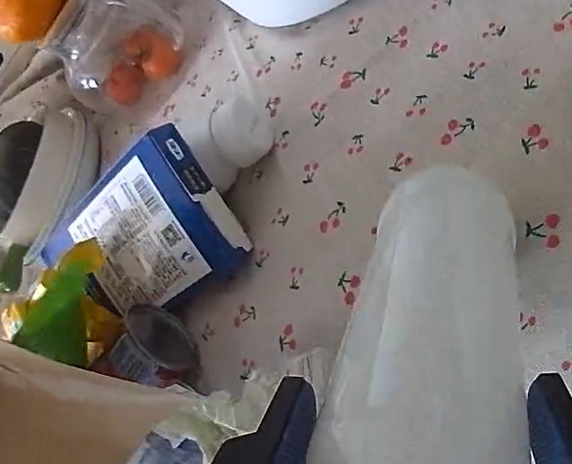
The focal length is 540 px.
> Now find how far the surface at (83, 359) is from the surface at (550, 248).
28cm
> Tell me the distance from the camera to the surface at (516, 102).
22cm
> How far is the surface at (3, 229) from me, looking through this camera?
48cm
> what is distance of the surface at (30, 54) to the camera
62cm
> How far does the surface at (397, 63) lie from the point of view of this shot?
28cm
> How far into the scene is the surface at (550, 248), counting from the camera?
19cm
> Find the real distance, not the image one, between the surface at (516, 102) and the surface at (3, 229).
46cm
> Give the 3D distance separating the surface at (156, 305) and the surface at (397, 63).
20cm
